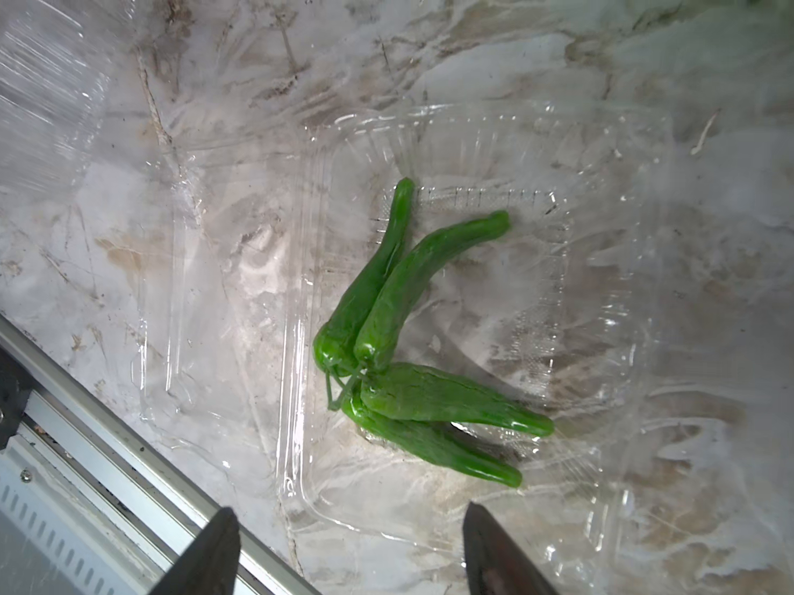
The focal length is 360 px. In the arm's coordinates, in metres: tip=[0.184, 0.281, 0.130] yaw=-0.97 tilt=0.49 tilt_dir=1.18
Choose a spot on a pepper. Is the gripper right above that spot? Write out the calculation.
Pepper: pixel (450, 240)
Where the gripper would land: (401, 427)
Offset right in the picture ~ 0.020 m
Offset up in the picture ~ 0.084 m
Picture right, in the arm's axes = (cos(yaw), sin(yaw)) = (cos(-0.97), sin(-0.97)) = (0.565, -0.825)
Picture up, in the arm's axes = (-sin(yaw), cos(yaw)) = (0.825, 0.565)
Move = offset right * picture right + offset up * picture up = 0.020 * (0.565, -0.825) + 0.084 * (0.825, 0.565) = (0.081, 0.031) m
Target = tip + move = (0.184, 0.281) + (0.081, 0.031) = (0.265, 0.312) m
Length of the move = sqrt(0.081**2 + 0.031**2) = 0.087 m
Lined up (within 0.02 m)? 0.087 >= 0.02, so no
